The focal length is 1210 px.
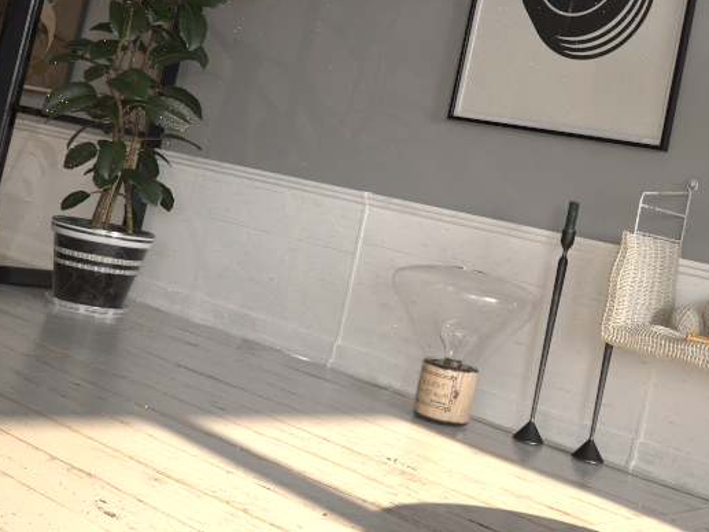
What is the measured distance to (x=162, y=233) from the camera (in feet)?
16.1

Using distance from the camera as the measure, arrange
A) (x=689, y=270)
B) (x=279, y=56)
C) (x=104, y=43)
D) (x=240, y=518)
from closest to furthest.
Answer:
(x=240, y=518) < (x=689, y=270) < (x=104, y=43) < (x=279, y=56)

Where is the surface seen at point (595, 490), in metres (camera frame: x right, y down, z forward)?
(0.59, 0.55, 3.03)

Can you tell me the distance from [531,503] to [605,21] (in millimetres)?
1539

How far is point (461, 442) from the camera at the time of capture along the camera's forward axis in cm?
333

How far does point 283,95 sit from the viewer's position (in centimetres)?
452

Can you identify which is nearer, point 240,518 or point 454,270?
point 240,518

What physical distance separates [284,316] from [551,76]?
134 centimetres

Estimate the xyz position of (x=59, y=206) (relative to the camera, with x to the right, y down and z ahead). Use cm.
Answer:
(-111, -23, 471)

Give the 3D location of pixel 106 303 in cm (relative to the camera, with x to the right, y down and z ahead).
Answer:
(-85, 12, 432)

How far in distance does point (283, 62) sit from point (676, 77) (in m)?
1.68

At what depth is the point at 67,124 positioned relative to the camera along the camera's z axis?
4.66 metres

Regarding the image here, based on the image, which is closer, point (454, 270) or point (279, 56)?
point (454, 270)

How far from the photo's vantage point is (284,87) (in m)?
4.52

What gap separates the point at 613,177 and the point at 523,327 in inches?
21.1

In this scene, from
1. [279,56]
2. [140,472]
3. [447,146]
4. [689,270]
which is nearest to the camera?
[140,472]

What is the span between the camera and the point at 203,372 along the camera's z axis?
360 cm

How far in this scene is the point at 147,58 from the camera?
4368mm

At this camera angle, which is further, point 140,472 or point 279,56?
point 279,56

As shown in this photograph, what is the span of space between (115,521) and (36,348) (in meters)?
1.48

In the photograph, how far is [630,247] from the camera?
3.13 metres

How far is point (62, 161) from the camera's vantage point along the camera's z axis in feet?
15.3

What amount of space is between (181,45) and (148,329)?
97cm
